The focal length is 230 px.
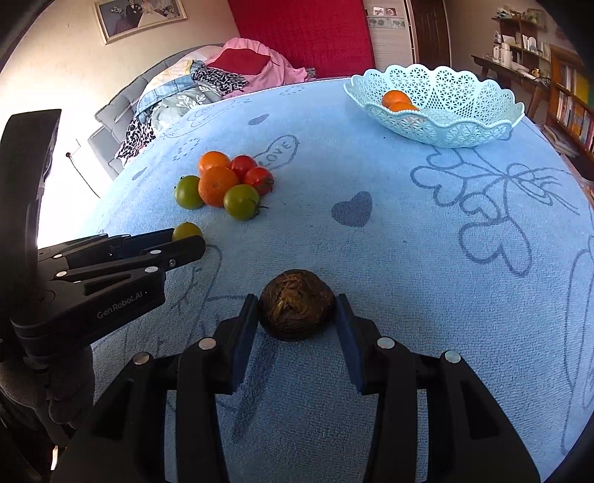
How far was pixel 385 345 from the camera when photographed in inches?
2.86

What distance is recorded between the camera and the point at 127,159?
119.8cm

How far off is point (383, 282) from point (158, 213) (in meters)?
0.247

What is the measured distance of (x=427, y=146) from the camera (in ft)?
0.635

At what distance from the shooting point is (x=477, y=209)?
13.2cm

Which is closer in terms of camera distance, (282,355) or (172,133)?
(282,355)

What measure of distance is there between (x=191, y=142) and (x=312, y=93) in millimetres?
245

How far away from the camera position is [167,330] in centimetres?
14.5

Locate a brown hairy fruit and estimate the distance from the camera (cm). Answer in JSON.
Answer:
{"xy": [295, 305], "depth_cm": 10.8}

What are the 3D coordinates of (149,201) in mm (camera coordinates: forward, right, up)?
(258, -194, 57)

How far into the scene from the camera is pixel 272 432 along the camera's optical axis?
0.091 meters

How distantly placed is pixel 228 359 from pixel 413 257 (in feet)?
0.396

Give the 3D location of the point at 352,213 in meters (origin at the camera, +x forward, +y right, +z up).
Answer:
(0.167, 0.044, 0.023)

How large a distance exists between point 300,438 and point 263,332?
0.224ft

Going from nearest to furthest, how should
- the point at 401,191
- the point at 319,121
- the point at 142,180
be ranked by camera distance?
the point at 401,191
the point at 319,121
the point at 142,180

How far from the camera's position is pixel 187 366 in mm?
62

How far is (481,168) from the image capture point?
0.154m

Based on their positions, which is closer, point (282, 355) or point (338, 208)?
point (282, 355)
